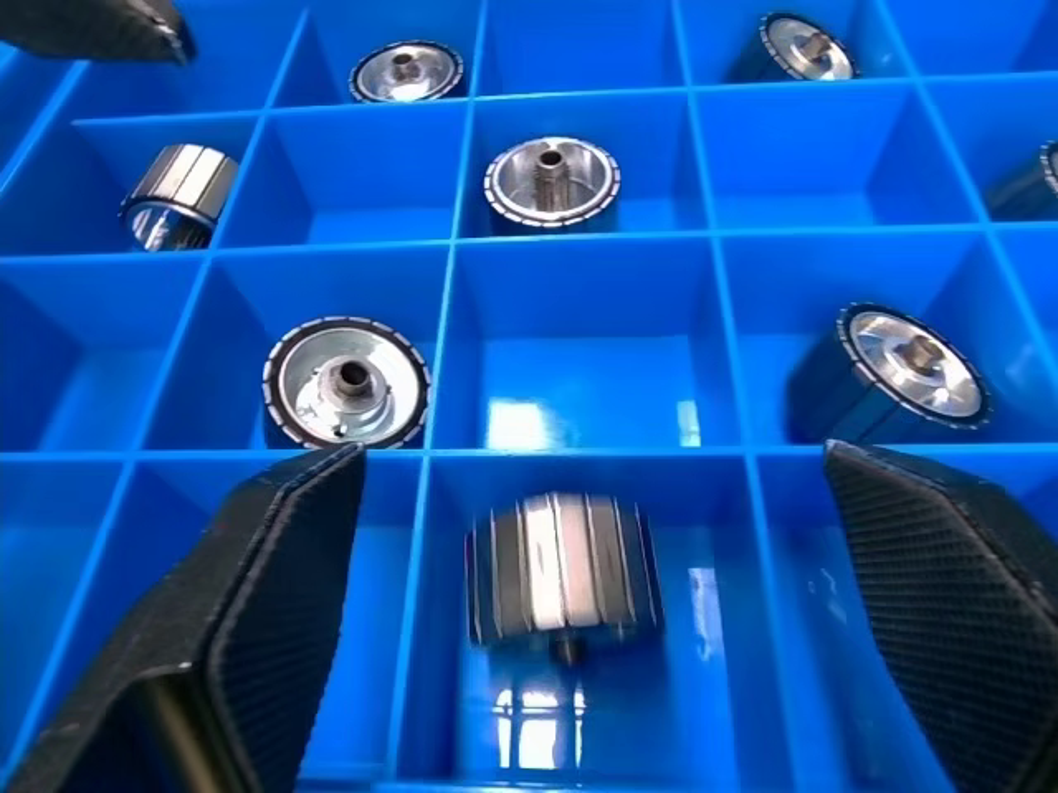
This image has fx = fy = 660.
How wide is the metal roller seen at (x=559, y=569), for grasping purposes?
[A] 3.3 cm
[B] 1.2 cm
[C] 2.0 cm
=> [A]
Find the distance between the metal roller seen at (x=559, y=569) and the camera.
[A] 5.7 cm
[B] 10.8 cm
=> [B]
